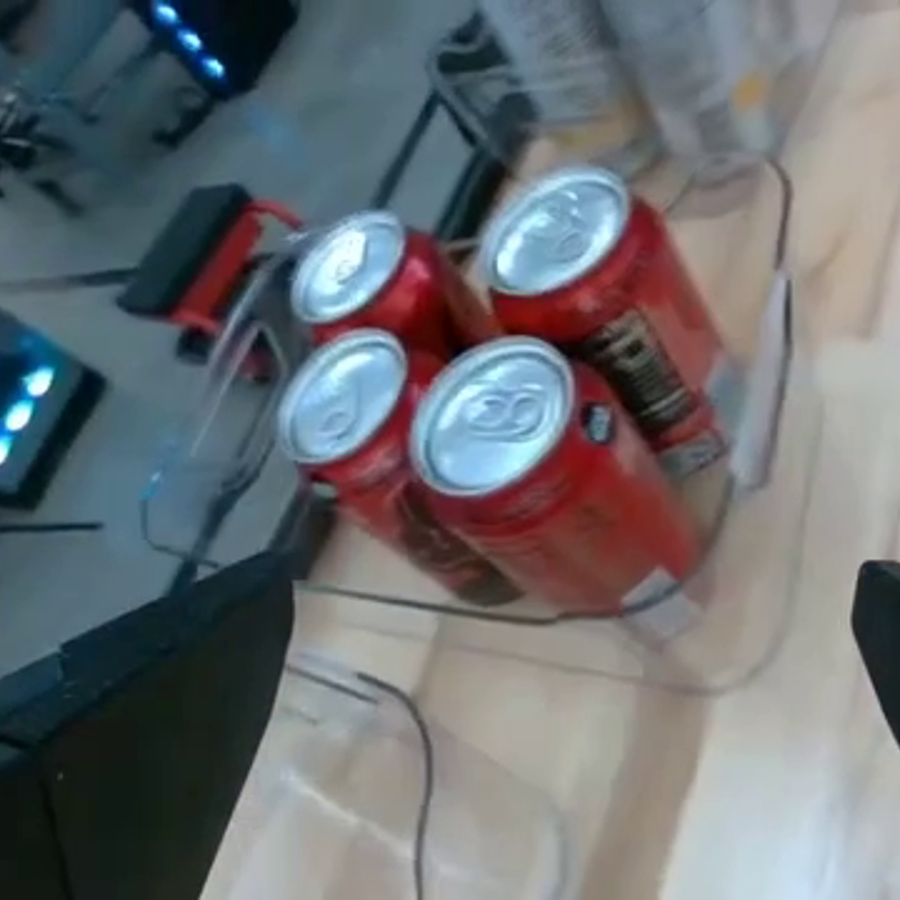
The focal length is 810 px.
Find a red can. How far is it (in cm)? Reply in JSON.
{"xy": [543, 478], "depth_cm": 22.5}
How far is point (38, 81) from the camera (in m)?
3.055
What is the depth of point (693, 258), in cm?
40.8
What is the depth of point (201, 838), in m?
0.083
